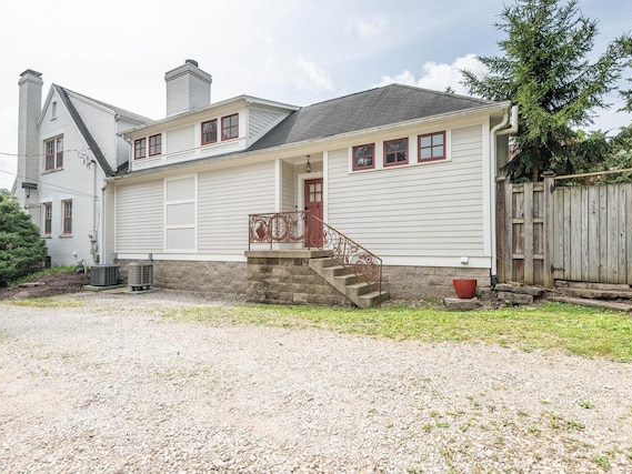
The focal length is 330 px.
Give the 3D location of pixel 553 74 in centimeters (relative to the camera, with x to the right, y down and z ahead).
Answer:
(729, -497, 990)

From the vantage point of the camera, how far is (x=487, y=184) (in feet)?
23.6

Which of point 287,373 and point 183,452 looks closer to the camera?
point 183,452

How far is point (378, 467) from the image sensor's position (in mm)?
2040

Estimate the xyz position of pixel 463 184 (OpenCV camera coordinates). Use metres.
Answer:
(3.38, -1.19, 7.46)

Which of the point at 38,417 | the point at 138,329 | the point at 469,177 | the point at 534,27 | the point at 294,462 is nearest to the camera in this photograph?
the point at 294,462

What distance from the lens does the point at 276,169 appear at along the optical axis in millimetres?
10105

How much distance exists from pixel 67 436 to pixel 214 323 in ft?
11.9

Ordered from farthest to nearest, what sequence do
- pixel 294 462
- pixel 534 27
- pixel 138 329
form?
pixel 534 27
pixel 138 329
pixel 294 462

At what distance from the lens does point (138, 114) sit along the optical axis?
16691 millimetres

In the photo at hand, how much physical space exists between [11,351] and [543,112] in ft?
42.6

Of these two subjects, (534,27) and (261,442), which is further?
(534,27)

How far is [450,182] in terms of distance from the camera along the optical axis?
7620 mm

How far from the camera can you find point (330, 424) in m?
2.55

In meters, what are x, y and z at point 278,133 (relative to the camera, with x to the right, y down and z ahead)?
(-1.25, -3.47, 11.20)

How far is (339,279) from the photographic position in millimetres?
7618

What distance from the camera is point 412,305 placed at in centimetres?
741

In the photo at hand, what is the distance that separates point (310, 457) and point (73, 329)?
586cm

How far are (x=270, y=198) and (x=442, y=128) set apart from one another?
5205 mm

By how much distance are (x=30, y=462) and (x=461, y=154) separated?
8.15 metres

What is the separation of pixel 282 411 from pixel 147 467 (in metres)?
1.01

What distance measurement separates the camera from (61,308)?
8.58 m
